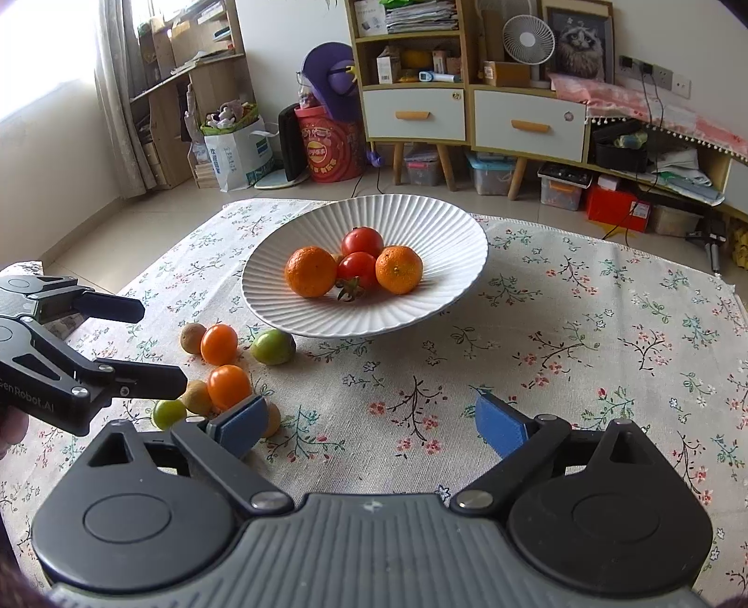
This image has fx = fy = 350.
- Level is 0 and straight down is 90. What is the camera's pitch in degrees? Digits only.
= 41
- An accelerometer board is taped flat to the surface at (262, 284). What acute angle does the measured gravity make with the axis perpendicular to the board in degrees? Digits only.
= 28
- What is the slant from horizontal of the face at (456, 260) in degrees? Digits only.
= 29
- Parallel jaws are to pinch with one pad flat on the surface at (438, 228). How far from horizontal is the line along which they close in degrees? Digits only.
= 62
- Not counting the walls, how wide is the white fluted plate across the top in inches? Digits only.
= 7.6
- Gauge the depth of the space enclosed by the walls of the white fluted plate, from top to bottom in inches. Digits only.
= 1.2
